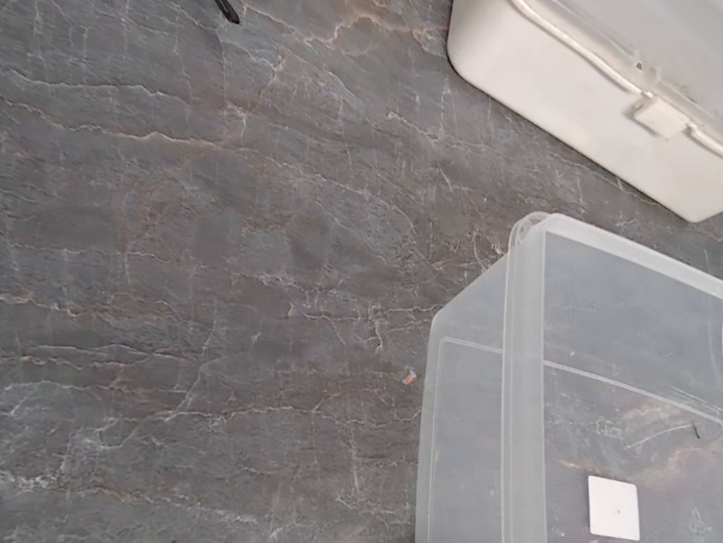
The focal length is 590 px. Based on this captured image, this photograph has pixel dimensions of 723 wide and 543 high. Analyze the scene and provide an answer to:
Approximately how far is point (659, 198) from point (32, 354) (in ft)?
1.369

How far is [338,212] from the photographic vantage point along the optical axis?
0.314m

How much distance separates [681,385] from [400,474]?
0.214 meters

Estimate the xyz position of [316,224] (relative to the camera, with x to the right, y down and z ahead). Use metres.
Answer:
(-0.021, -0.020, 0.306)

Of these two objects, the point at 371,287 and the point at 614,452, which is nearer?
the point at 371,287

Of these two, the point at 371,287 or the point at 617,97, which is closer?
the point at 371,287

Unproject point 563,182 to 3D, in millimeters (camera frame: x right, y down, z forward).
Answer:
(140, -55, 410)

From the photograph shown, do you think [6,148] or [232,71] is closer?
[6,148]

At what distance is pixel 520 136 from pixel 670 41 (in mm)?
100

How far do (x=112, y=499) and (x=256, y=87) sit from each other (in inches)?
7.76

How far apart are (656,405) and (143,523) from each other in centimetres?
31.7

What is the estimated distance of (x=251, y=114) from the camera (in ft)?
1.022

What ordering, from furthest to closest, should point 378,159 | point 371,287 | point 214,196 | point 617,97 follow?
point 617,97 → point 378,159 → point 371,287 → point 214,196

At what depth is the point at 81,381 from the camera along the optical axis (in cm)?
23.2

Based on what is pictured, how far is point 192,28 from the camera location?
314 millimetres

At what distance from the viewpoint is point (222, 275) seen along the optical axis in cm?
27.3

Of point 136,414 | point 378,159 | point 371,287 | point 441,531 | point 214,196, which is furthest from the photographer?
point 378,159

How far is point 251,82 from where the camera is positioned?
0.319 meters

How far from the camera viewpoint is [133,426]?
0.766 ft

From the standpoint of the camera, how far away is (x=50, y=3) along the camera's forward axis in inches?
11.16

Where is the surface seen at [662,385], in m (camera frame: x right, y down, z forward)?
(0.196, 0.070, 0.370)

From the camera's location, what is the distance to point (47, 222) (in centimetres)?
24.8

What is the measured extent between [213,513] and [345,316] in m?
0.106
